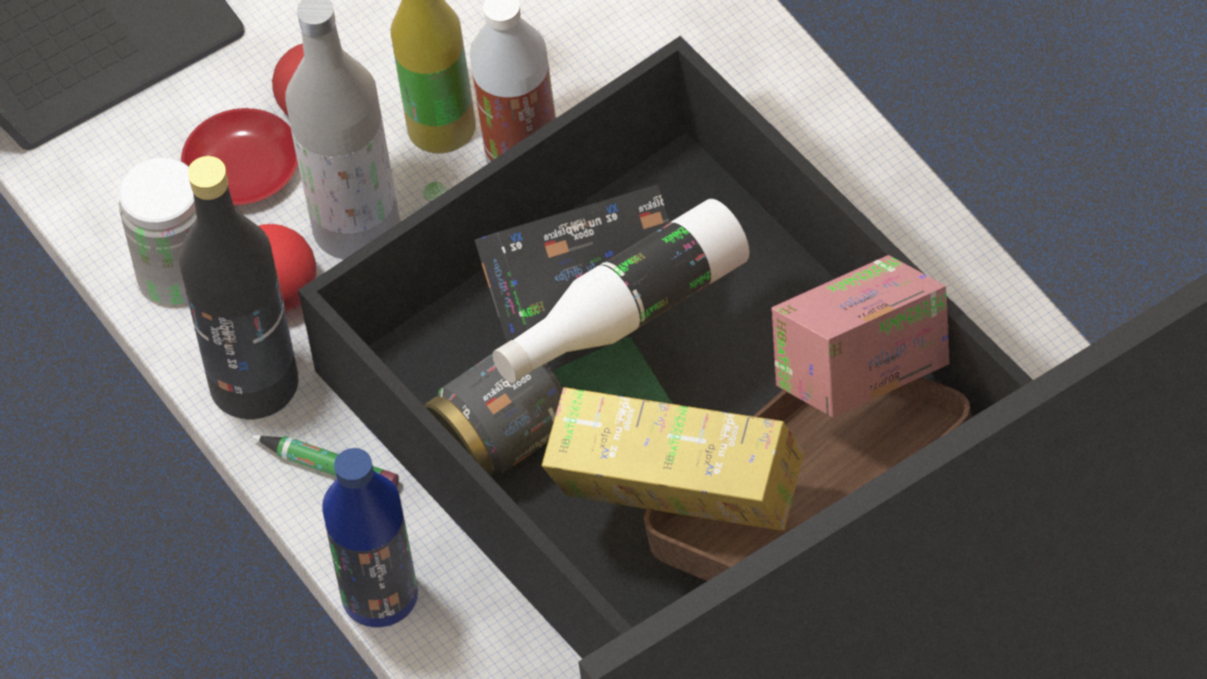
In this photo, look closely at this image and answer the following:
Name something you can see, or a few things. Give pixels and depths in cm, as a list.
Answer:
- jar (157,225): 466.9 cm
- coin (434,190): 481.2 cm

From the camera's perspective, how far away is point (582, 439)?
14.771ft

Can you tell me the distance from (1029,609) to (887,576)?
0.689 feet

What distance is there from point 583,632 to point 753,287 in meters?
0.39

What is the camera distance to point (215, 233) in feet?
14.80

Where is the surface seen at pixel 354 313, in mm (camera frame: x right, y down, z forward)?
(-207, -22, 4677)

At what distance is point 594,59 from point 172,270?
43.0 cm

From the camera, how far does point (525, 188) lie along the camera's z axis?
4.72 metres

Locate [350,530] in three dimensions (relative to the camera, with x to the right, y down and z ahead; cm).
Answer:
(-20.0, 15.1, 445.7)

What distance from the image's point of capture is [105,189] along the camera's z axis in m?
4.84

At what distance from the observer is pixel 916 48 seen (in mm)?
5958

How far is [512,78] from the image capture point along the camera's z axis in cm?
469.3

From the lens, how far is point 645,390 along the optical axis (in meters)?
4.64

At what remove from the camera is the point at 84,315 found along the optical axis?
230.03 inches

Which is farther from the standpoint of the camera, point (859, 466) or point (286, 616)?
point (286, 616)

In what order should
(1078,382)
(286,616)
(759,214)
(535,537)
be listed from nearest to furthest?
(1078,382) → (535,537) → (759,214) → (286,616)

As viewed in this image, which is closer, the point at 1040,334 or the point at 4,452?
the point at 1040,334

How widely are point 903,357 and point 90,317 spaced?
1511mm
